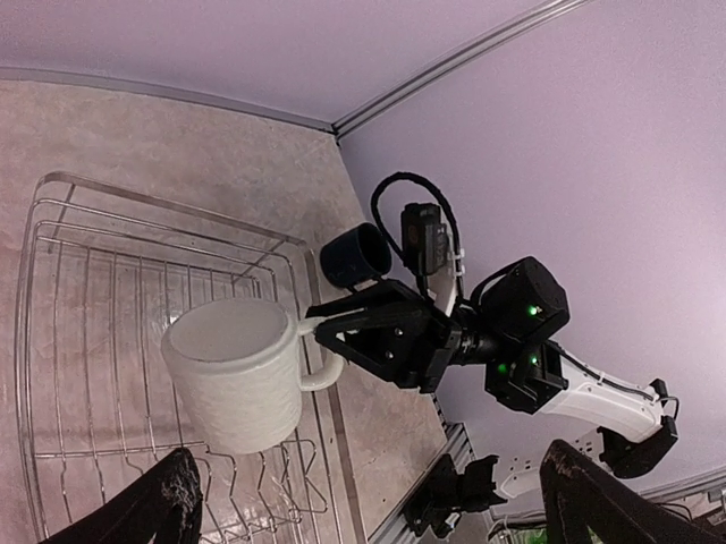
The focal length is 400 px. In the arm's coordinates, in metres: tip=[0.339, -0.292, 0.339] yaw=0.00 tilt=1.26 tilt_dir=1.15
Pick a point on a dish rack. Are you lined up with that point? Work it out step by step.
Dish rack: pixel (92, 341)
Spot straight below the gripper: (77, 464)
Gap right in the image ≈ -0.013 m (as if seen from straight overhead; perspective puts the point's pixel right of the landing spot)
Gap up in the image ≈ 0.118 m
Image right, in the arm's axes = (cos(yaw), sin(yaw)) = (cos(0.00), sin(0.00)) = (1.000, 0.000)
Image up, in the arm's axes = (-sin(yaw), cos(yaw)) = (0.000, 1.000)
Move = gap right × image right + gap up × image up = -0.013 × (1.000, 0.000) + 0.118 × (0.000, 1.000) = (-0.013, 0.118) m
Target = tip + move = (0.339, -0.292) + (-0.013, 0.118) = (0.326, -0.174) m
Distance to move = √((-0.013)² + 0.118²) = 0.119 m
Lined up (within 0.02 m)? 0.119 ≥ 0.02, so no
